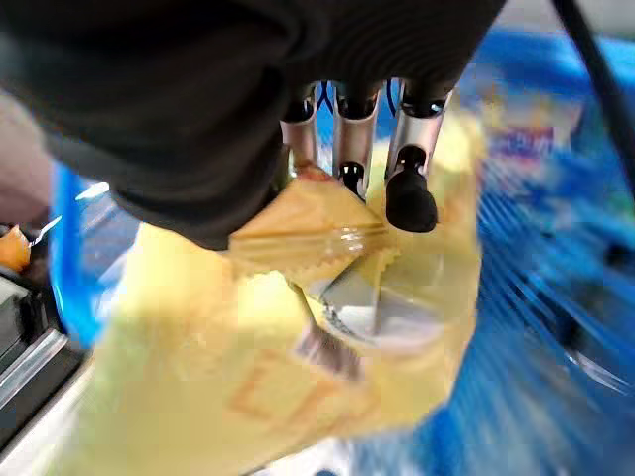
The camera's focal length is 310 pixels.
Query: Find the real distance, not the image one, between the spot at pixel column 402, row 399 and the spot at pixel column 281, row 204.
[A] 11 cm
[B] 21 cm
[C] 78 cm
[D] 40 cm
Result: [A] 11 cm
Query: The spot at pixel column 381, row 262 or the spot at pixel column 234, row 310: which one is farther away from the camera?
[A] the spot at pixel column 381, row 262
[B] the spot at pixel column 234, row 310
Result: [B] the spot at pixel column 234, row 310
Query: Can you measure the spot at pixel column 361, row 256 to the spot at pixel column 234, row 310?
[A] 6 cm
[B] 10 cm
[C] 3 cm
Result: [A] 6 cm
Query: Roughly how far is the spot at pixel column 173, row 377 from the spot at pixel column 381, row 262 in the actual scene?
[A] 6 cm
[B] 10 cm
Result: [B] 10 cm
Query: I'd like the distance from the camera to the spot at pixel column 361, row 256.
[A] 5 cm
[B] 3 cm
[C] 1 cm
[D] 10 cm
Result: [D] 10 cm
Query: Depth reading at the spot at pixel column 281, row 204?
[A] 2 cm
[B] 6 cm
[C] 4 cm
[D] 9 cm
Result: [D] 9 cm
